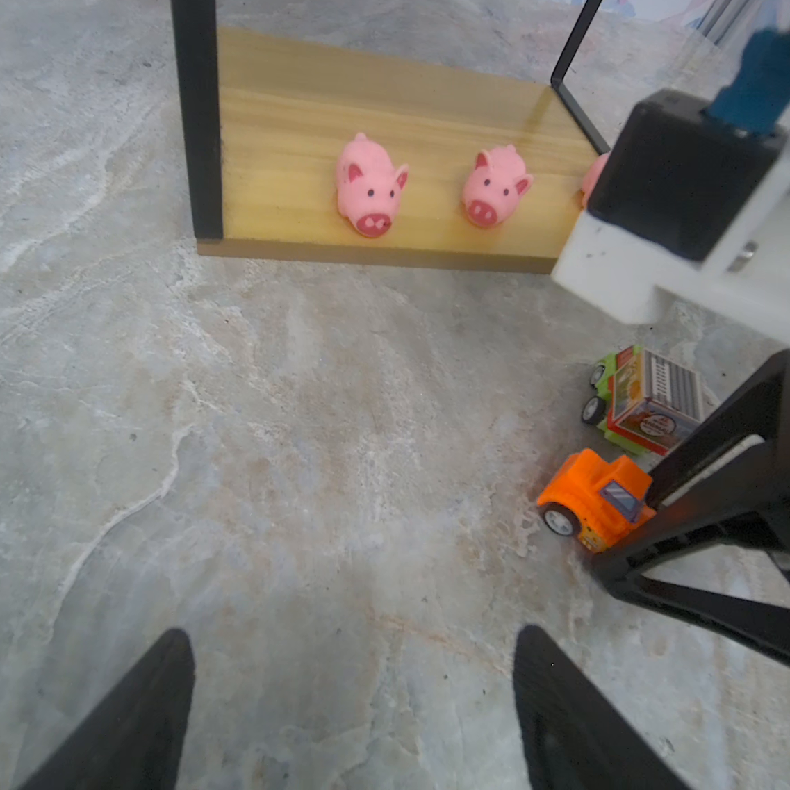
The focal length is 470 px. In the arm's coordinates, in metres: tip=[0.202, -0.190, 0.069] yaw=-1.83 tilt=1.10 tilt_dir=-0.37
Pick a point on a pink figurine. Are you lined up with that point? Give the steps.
Pink figurine: at (497, 186)
Where the gripper would land, going straight down: (307, 684)
Error right in the image ≈ 0.086 m
Error up in the image ≈ 0.210 m
Image right, in the arm's axes = (cos(yaw), sin(yaw)) = (cos(-1.83), sin(-1.83)) = (-0.256, -0.967)
Image up, in the arm's axes = (-sin(yaw), cos(yaw)) = (0.967, -0.256)
Move = error right * image right + error up * image up = 0.086 * (-0.256, -0.967) + 0.210 * (0.967, -0.256) = (0.181, -0.137) m
Target = tip + move = (0.202, -0.190) + (0.181, -0.137) = (0.383, -0.327) m
Length of the move = sqrt(0.181^2 + (-0.137)^2) = 0.227 m
Lined up (within 0.02 m)? 0.227 >= 0.02, so no
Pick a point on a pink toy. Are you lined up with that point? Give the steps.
Pink toy: at (372, 186)
Where the gripper would land, going straight down: (307, 684)
Error right in the image ≈ 0.017 m
Error up in the image ≈ 0.187 m
Image right, in the arm's axes = (cos(yaw), sin(yaw)) = (cos(-1.83), sin(-1.83)) = (-0.256, -0.967)
Image up, in the arm's axes = (-sin(yaw), cos(yaw)) = (0.967, -0.256)
Move = error right * image right + error up * image up = 0.017 * (-0.256, -0.967) + 0.187 * (0.967, -0.256) = (0.176, -0.064) m
Target = tip + move = (0.202, -0.190) + (0.176, -0.064) = (0.378, -0.254) m
Length of the move = sqrt(0.176^2 + (-0.064)^2) = 0.187 m
Lined up (within 0.02 m)? 0.187 >= 0.02, so no
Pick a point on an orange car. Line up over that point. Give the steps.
Orange car: at (594, 507)
Where the gripper would land, going straight down: (307, 684)
Error right in the image ≈ 0.101 m
Error up in the image ≈ 0.052 m
Image right, in the arm's axes = (cos(yaw), sin(yaw)) = (cos(-1.83), sin(-1.83)) = (-0.256, -0.967)
Image up, in the arm's axes = (-sin(yaw), cos(yaw)) = (0.967, -0.256)
Move = error right * image right + error up * image up = 0.101 * (-0.256, -0.967) + 0.052 * (0.967, -0.256) = (0.024, -0.111) m
Target = tip + move = (0.202, -0.190) + (0.024, -0.111) = (0.226, -0.301) m
Length of the move = sqrt(0.024^2 + (-0.111)^2) = 0.114 m
Lined up before the move (within 0.02 m)? 0.114 >= 0.02, so no
